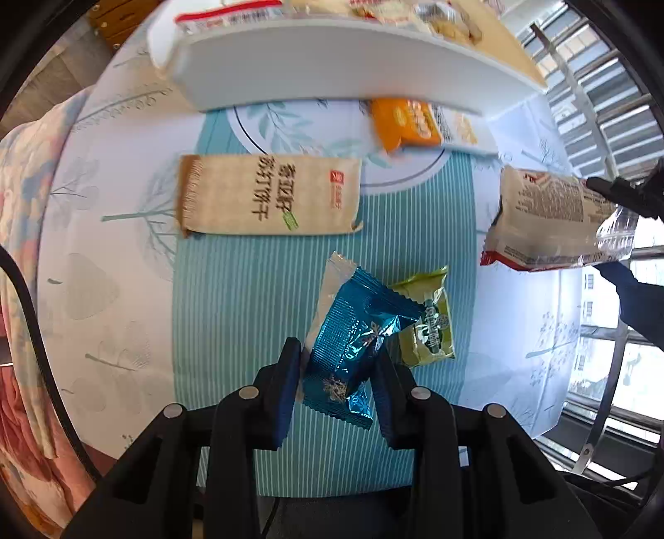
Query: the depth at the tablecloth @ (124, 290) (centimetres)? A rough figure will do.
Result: 14 centimetres
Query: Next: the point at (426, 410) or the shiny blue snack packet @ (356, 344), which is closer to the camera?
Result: the point at (426, 410)
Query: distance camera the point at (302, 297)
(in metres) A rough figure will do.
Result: 0.16 metres
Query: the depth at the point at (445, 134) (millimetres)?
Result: 162 millimetres
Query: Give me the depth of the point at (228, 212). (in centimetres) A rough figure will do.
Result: 15 centimetres
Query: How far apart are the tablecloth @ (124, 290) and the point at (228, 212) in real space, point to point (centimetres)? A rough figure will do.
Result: 10 centimetres
